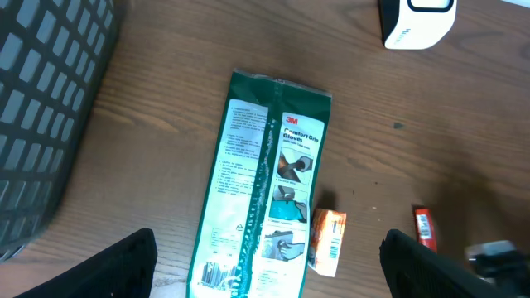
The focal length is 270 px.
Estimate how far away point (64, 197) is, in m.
0.334
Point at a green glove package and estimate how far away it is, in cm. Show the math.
Location: (249, 259)
Edge pixels: (208, 182), (311, 203)
Span in pixels = sqrt((311 - 208)^2 + (203 - 182)^2) = 105 px
Physical span ≈ 13.0 cm
Distance from the camera = focal length * physical span / span in pixels = 270 * 13.0 / 105 = 33.4 cm
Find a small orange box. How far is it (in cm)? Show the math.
Location: (328, 219)
Edge pixels: (320, 274), (331, 210)
Span in pixels = sqrt((331 - 320)^2 + (274 - 210)^2) = 65 px
Physical span ≈ 7.4 cm
Distance from the camera = focal length * physical span / span in pixels = 270 * 7.4 / 65 = 30.7 cm
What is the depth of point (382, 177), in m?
0.394
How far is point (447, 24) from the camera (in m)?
0.388
